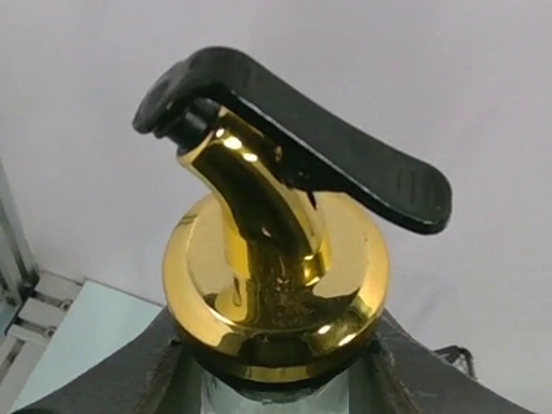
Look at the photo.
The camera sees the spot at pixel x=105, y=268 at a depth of 57.4 centimetres.
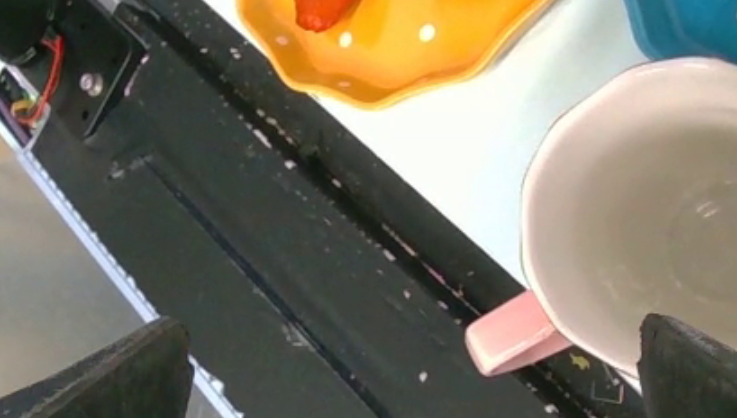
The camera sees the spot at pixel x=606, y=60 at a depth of 32.0 centimetres.
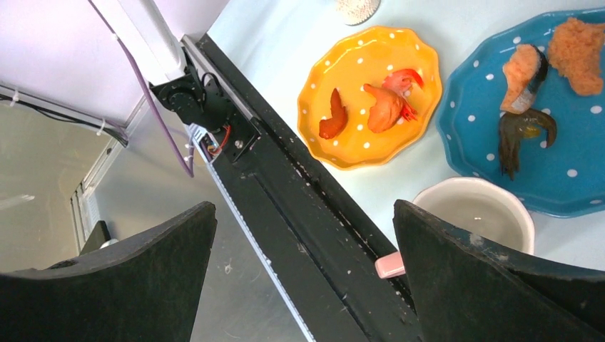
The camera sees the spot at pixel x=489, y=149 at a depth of 30.9 centimetres.
